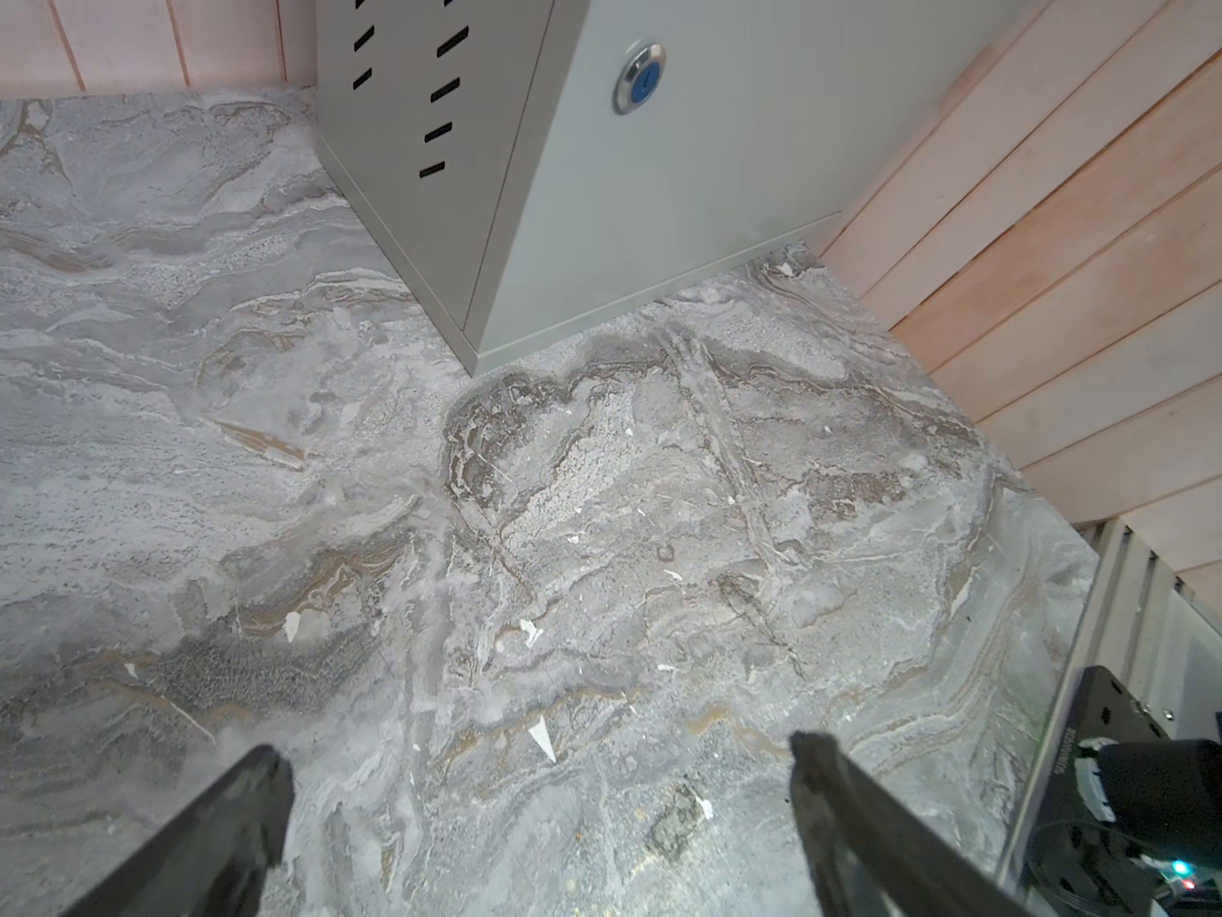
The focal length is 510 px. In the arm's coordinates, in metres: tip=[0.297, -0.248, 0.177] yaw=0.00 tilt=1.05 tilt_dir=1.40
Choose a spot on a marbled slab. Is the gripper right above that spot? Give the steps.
Marbled slab: at (191, 523)
Spot straight below the gripper: (421, 797)
Offset right in the picture ≈ -0.122 m
Offset up in the picture ≈ 0.107 m
Picture right, in the arm's axes = (cos(yaw), sin(yaw)) = (cos(0.00), sin(0.00)) = (1.000, 0.000)
Picture up, in the arm's axes = (-sin(yaw), cos(yaw)) = (0.000, 1.000)
Move = offset right · picture right + offset up · picture up = -0.122 · (1.000, 0.000) + 0.107 · (0.000, 1.000) = (-0.122, 0.107) m
Goal = tip + move = (0.297, -0.248) + (-0.122, 0.107) = (0.175, -0.141) m
Distance to move = √((-0.122)² + 0.107²) = 0.162 m
Lined up (within 0.02 m)? 0.162 ≥ 0.02, so no
